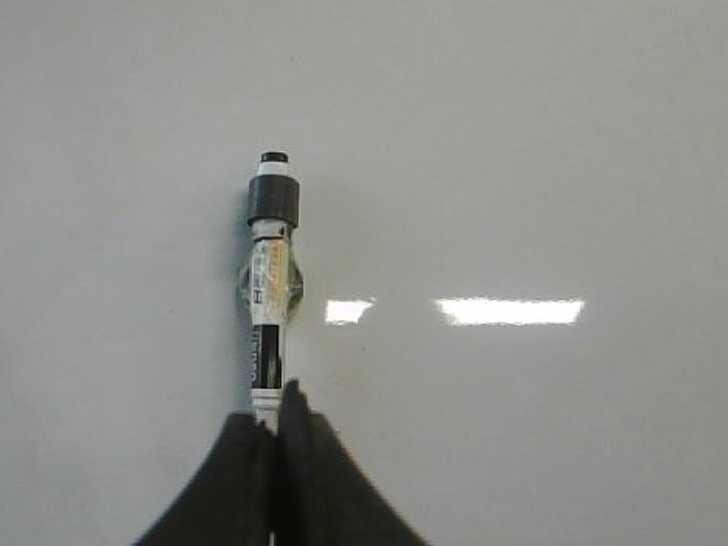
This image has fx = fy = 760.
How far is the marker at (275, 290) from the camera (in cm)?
34.9
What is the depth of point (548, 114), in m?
0.375
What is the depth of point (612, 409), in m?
0.358
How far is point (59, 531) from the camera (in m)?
0.352
